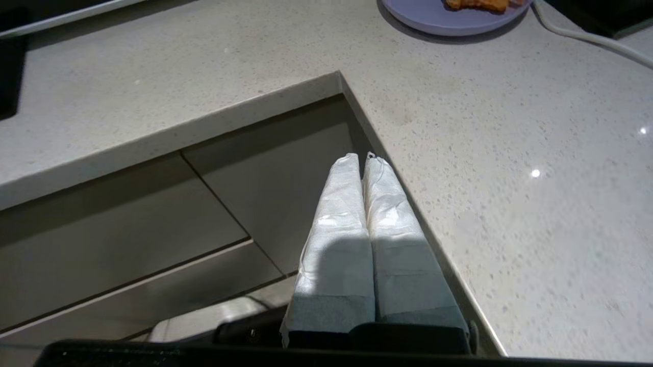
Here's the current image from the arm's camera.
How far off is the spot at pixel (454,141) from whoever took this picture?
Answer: Roughly 31.5 centimetres.
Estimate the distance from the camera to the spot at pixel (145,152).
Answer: Roughly 37.8 centimetres.
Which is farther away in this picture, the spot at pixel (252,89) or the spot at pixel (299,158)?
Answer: The spot at pixel (299,158).
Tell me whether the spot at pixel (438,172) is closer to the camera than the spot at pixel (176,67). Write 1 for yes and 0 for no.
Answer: 1
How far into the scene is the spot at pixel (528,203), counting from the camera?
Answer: Roughly 28.1 centimetres.
